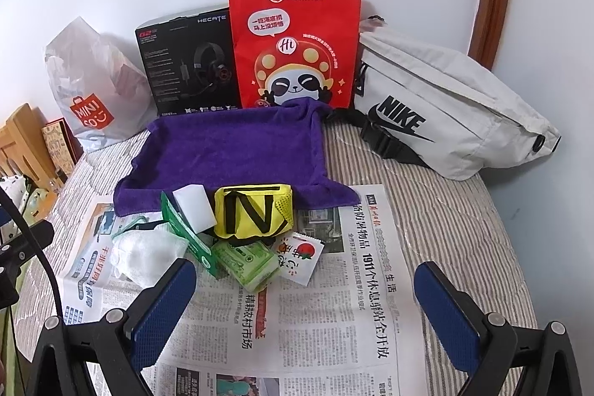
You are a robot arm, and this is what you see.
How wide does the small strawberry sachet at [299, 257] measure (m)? It measures about 0.061 m.
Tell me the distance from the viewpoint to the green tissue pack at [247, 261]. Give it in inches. It's 11.3 in away.
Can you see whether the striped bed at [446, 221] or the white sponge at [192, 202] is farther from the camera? The striped bed sits farther back.
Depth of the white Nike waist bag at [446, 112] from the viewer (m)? It's about 0.349 m away.
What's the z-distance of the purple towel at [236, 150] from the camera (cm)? Its depth is about 45.8 cm.
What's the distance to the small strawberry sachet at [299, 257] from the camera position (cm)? Looks like 31.5 cm.
